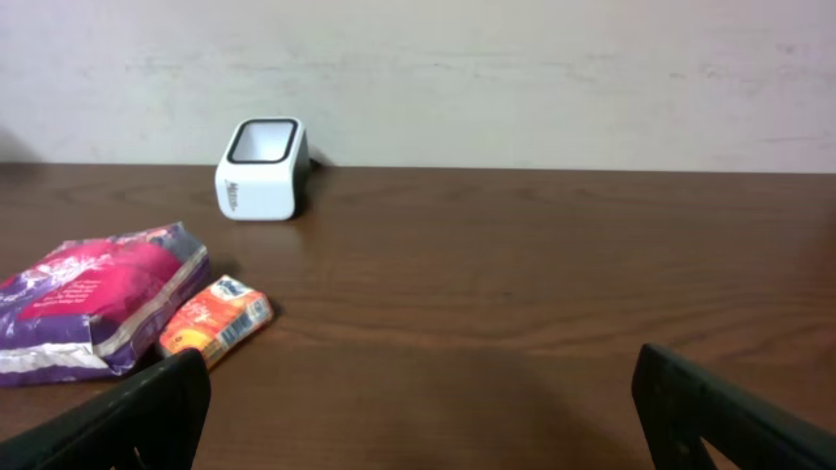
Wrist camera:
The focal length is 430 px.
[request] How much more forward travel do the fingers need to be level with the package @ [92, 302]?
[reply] 14.5cm
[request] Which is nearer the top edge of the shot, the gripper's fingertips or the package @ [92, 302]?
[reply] the package @ [92, 302]
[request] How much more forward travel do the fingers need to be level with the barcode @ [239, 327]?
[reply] 18.7cm
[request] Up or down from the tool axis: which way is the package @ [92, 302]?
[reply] down
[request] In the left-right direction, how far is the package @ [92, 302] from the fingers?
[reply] 20.0cm left
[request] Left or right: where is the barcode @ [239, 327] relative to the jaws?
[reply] left
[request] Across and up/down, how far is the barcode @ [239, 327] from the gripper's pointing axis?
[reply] 13.3cm left and 12.5cm down
